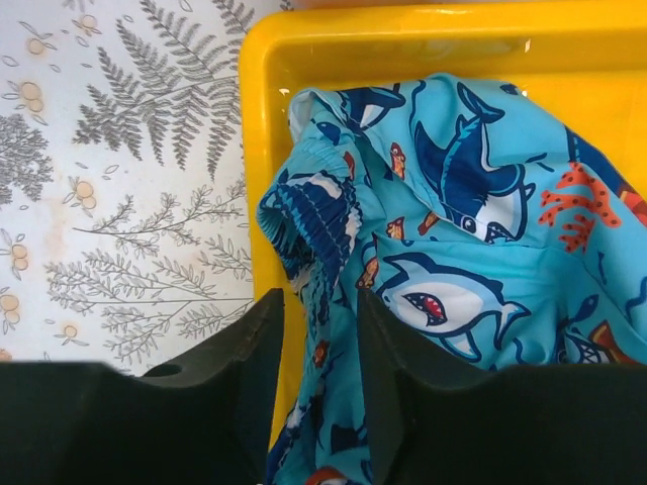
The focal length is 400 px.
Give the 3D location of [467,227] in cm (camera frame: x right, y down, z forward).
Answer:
(6.9, -0.9, 19.0)

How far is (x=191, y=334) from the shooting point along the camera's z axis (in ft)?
0.82

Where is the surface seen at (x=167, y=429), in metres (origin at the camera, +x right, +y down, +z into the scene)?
(-0.020, 0.023, 0.050)

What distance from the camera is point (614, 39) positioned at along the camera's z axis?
0.512 feet

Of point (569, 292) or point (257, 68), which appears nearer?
point (257, 68)

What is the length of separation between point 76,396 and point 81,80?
0.790 feet

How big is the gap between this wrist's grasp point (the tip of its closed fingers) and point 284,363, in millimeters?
51

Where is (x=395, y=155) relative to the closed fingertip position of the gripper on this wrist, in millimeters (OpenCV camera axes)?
(33, -60, 27)

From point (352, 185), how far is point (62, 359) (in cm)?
23.2

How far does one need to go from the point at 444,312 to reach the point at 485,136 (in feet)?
0.28

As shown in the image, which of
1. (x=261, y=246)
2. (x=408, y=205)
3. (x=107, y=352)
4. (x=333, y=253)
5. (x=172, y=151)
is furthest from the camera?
(x=107, y=352)

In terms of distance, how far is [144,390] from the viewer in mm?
42

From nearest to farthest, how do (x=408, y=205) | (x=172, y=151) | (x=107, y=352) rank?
(x=408, y=205)
(x=172, y=151)
(x=107, y=352)

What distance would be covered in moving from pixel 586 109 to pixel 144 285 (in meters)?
0.27

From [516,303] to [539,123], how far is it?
8.6 centimetres

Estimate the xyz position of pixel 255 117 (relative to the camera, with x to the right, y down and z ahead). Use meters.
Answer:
(-0.027, -0.051, 0.156)

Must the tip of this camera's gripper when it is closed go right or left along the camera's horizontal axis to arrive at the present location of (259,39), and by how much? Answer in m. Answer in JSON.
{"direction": "left", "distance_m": 0.023}

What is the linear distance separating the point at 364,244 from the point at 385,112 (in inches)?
2.41

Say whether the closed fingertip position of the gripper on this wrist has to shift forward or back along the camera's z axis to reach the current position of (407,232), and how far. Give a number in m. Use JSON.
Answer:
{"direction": "forward", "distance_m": 0.048}

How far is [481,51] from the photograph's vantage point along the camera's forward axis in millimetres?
164

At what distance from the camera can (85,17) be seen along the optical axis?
210 millimetres

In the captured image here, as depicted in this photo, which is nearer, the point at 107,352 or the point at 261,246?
the point at 261,246

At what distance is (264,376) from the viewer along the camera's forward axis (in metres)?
0.10

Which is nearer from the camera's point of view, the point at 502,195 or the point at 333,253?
the point at 333,253

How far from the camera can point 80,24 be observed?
21.1cm

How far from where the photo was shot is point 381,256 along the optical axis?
20.2 cm

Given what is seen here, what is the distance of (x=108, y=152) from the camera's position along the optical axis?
226mm
